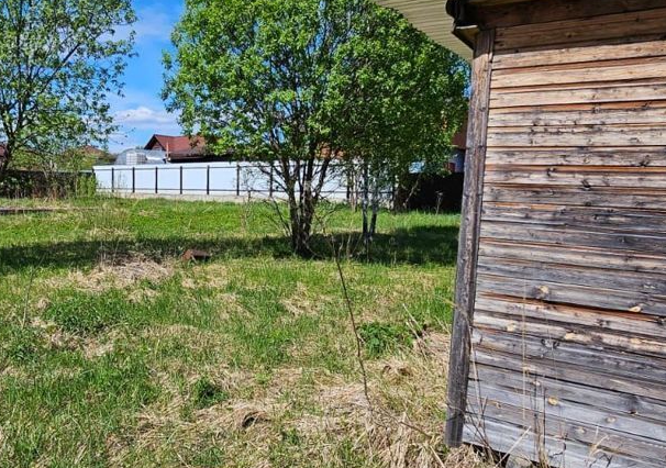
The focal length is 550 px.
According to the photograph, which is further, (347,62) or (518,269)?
(347,62)

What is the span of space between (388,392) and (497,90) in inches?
94.8

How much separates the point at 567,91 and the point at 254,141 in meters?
8.33

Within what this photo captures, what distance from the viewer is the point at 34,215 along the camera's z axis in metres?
16.7

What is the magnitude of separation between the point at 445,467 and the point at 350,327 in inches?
117

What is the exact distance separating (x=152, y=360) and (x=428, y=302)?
4078mm

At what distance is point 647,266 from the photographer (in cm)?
348

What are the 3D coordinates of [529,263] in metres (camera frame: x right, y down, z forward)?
(1.14, 0.17, 3.74)

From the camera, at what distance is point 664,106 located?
3415 mm

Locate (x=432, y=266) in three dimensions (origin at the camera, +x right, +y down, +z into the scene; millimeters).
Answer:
(1726, 592, 11097)

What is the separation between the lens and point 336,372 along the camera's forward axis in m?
5.11

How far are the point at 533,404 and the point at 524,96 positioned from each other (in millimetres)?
1899

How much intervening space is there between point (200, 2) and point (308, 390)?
9.42 metres

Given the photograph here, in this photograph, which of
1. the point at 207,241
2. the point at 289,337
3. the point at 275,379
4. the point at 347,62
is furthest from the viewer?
the point at 207,241

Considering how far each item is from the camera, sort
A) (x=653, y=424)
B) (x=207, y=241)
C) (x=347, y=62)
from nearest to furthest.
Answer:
(x=653, y=424) < (x=347, y=62) < (x=207, y=241)

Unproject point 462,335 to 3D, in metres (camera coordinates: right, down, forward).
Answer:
(0.78, 0.65, 3.85)

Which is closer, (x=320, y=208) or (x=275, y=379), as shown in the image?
(x=275, y=379)

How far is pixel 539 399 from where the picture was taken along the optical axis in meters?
3.73

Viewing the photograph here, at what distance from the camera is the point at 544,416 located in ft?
12.2

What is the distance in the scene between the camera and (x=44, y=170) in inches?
437

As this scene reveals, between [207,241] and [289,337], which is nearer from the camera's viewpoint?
[289,337]

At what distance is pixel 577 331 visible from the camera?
363cm

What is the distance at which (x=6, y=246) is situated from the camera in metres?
11.0
